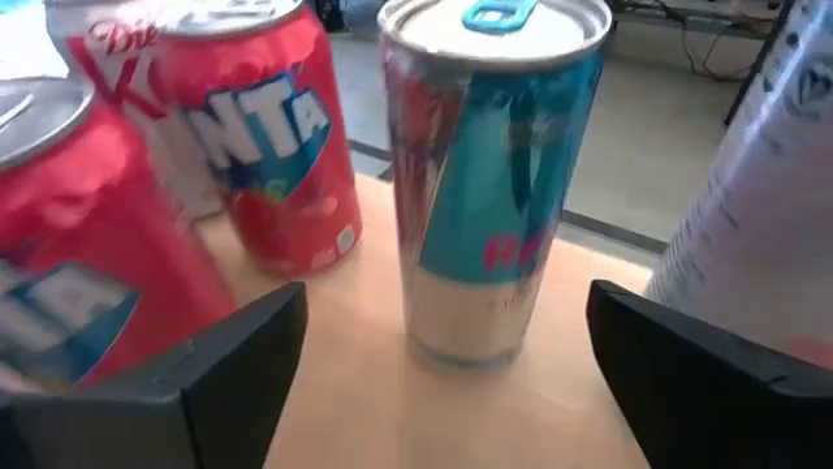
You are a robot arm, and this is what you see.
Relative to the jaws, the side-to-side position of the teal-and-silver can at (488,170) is 0.008 m to the right.
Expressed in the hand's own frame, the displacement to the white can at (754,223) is 0.063 m to the right, 0.026 m up and 0.011 m back.
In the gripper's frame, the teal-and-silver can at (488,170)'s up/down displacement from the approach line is 0.034 m up.
